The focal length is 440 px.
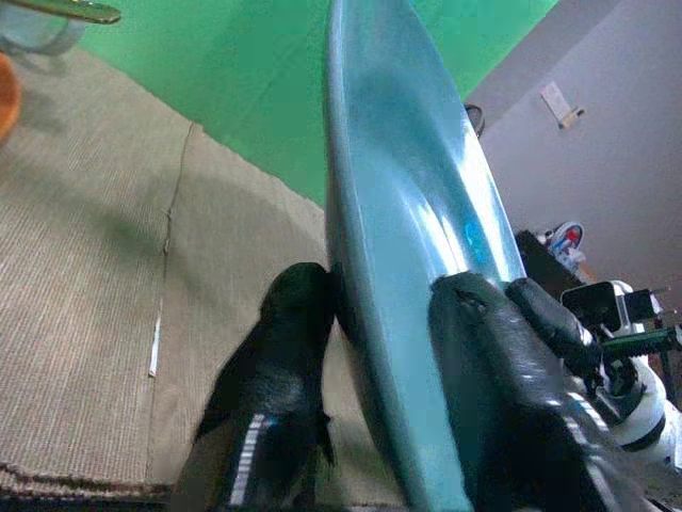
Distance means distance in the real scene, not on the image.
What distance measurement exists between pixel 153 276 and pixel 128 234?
0.102 feet

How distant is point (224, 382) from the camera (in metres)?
0.068

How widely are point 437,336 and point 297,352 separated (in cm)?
3.2

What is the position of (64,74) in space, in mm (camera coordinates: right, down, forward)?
(-201, -131, 307)

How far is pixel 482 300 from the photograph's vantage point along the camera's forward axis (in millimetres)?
79

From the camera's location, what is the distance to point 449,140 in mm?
226

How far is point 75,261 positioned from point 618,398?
12.68 inches

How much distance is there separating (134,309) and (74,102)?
0.172 metres

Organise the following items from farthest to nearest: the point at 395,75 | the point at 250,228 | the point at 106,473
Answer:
the point at 250,228 > the point at 395,75 > the point at 106,473

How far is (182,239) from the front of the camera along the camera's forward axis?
0.921ft

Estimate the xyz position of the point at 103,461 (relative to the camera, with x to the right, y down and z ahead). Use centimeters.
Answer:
(-8.7, 7.3, 15.6)

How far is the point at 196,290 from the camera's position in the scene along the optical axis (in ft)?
0.845

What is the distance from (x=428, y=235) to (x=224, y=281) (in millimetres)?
145

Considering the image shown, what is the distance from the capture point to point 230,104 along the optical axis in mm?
408

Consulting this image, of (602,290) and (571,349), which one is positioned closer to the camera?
(571,349)

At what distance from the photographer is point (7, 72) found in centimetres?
23.8

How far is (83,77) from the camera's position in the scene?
32.1 cm

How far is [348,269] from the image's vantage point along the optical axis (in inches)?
3.07

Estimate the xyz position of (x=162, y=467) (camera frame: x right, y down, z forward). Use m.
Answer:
(-0.072, 0.083, 0.170)

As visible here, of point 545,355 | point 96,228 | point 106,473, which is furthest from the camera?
point 96,228

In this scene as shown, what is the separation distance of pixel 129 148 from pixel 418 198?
0.217 m

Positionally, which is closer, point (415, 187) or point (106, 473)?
point (106, 473)

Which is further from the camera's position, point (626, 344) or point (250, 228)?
point (250, 228)
